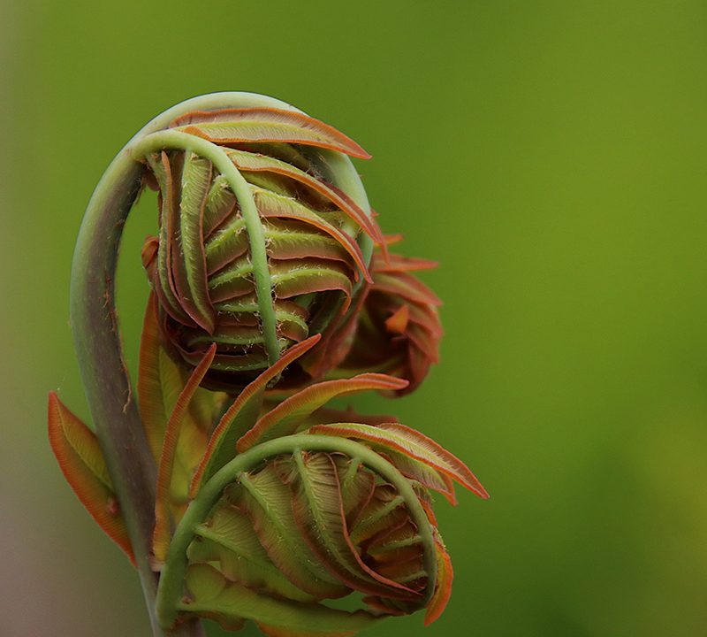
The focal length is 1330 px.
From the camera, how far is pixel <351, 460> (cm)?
11.5 centimeters
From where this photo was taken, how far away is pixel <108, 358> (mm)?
125 millimeters
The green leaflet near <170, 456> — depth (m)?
0.122 meters
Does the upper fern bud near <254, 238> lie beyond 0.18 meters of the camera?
no
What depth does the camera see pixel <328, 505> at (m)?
0.114 meters
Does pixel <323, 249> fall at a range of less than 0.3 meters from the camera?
yes
